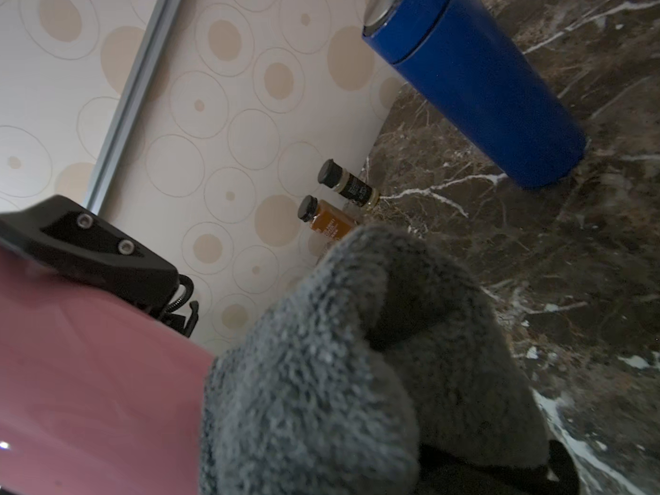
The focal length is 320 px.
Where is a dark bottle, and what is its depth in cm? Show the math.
Position in the image: (333, 177)
Edges: (321, 168), (378, 201)
Size in the image = sqrt((378 - 321)**2 + (201 - 168)**2) = 66 px
Real size ~ 11.4 cm
Depth = focal length * real size / size in the image = 320 * 11.4 / 66 = 55.3 cm
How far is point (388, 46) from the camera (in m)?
0.232
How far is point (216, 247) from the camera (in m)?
0.661
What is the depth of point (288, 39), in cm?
59.3
